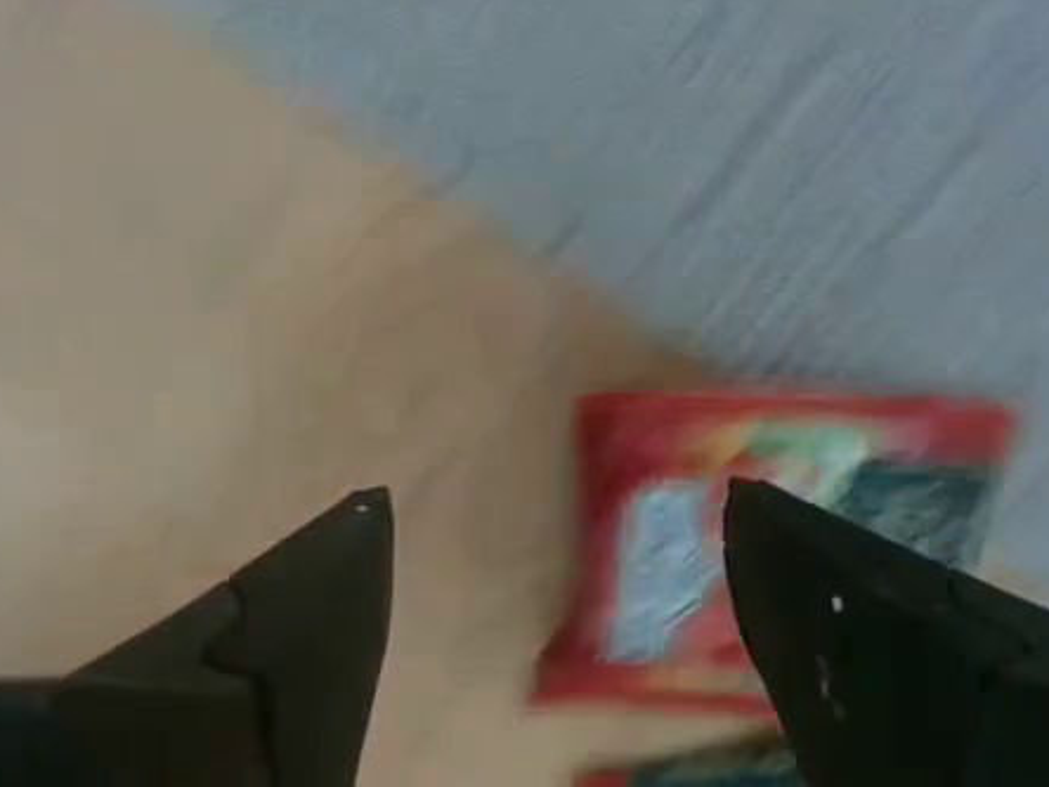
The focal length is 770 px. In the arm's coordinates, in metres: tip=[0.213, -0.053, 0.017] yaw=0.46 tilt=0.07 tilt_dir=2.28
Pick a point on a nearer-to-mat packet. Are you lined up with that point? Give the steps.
Nearer-to-mat packet: at (660, 561)
Where the gripper would land: (542, 441)
Offset right in the image ≈ 0.020 m
Offset up in the image ≈ -0.020 m
Image right, in the arm's axes = (cos(yaw), sin(yaw)) = (cos(0.46), sin(0.46)) = (0.896, 0.444)
Image up, in the arm's axes = (-sin(yaw), cos(yaw)) = (-0.444, 0.896)
Move = offset right · image right + offset up · image up = 0.020 · (0.896, 0.444) + (-0.020) · (-0.444, 0.896) = (0.027, -0.009) m
Goal = tip + move = (0.213, -0.053) + (0.027, -0.009) = (0.240, -0.062) m
Distance to move = √(0.027² + (-0.009)²) = 0.028 m
Lined up (within 0.02 m)? 0.028 ≥ 0.02, so no
